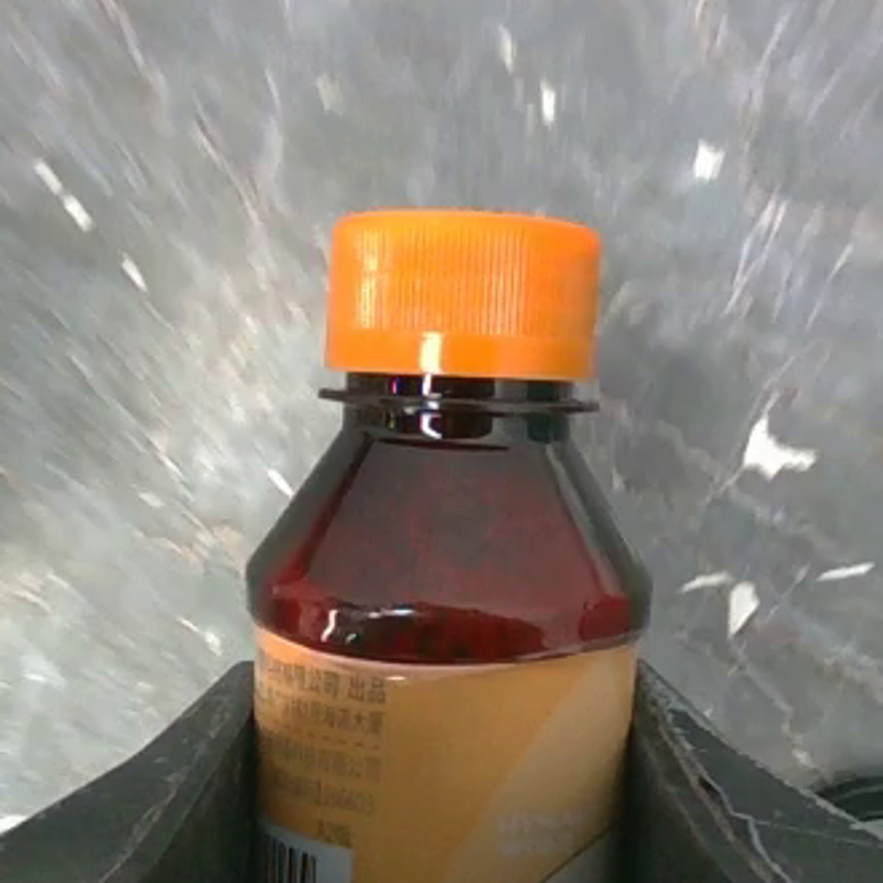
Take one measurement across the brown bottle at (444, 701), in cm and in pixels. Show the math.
Real size: about 3.8 cm
Edge pixels: (258, 701), (630, 701)
Size in the image = 630 - 258 = 372 px
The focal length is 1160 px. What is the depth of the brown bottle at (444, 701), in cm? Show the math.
Depth = focal length * real size / size in the image = 1160 * 3.8 / 372 = 11.8 cm
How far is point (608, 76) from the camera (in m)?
0.18
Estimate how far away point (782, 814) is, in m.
0.09
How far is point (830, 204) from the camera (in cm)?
17.9
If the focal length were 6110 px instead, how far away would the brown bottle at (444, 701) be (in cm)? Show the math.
Depth = focal length * real size / size in the image = 6110 * 3.8 / 372 = 62.4 cm
